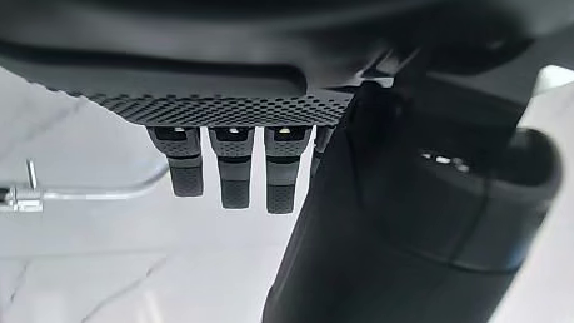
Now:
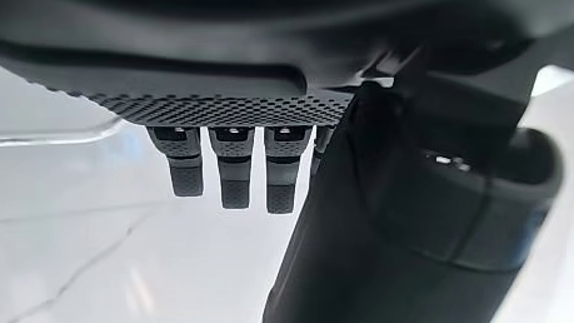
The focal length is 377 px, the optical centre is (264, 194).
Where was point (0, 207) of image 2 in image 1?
[42, 244]
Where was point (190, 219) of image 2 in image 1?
[203, 265]
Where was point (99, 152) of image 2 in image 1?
[130, 202]
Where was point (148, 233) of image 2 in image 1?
[164, 275]
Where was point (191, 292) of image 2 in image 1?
out of view
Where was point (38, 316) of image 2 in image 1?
out of view
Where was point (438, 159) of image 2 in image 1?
on the gripper
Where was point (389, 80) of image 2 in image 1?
on the gripper
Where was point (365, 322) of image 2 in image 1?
on the gripper
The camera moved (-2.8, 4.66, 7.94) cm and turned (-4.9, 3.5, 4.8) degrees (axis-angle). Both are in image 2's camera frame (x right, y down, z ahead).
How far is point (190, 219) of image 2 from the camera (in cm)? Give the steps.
Same point in image 1: (203, 265)
Lens distortion: small
Without the rotation = (203, 265) rotated by (4.9, -3.5, -4.8) degrees = (185, 238)
Shift in y = 238 - 219 = 19 px
Pixels from centre = 238 - 194 = 44 px
Depth = (focal length * move down - pixels from centre * move ahead) / shift = (377 * 4.66 - 44 * 7.94) / 19 = (1756.82 - 349.36) / 19 = 1407.46 / 19 = 74.1 cm
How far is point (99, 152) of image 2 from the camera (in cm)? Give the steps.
Same point in image 1: (130, 202)
Lens distortion: small
Without the rotation = (130, 202) rotated by (4.9, -3.5, -4.8) degrees = (103, 182)
Shift in y = 182 - 152 = 30 px
Pixels from centre = 182 - 194 = -12 px
Depth = (focal length * move down - pixels from centre * move ahead) / shift = (377 * 4.66 - (-12) * 7.94) / 30 = (1756.82 - (-95.28)) / 30 = 1852.1 / 30 = 61.7 cm
